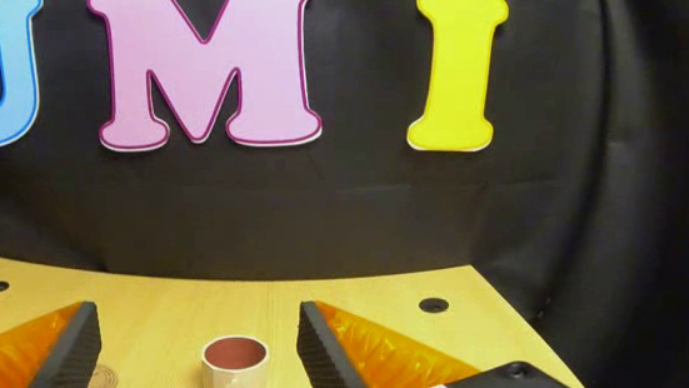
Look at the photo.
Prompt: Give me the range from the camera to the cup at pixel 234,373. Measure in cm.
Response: Roughly 36.5 centimeters.

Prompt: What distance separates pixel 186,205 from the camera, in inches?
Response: Roughly 24.1 inches.

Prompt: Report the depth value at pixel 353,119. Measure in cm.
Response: Roughly 60.9 centimeters.

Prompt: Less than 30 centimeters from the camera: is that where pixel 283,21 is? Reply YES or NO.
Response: NO.

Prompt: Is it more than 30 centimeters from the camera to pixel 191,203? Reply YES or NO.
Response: YES.

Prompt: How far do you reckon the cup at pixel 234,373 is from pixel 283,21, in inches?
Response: Roughly 20.1 inches.

